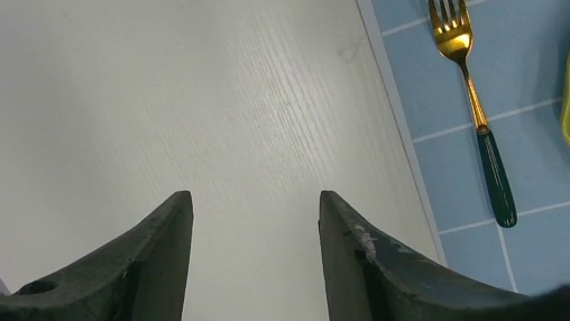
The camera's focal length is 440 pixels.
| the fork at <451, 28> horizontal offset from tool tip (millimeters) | right by 130 |
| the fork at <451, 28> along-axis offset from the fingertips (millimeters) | 159 |
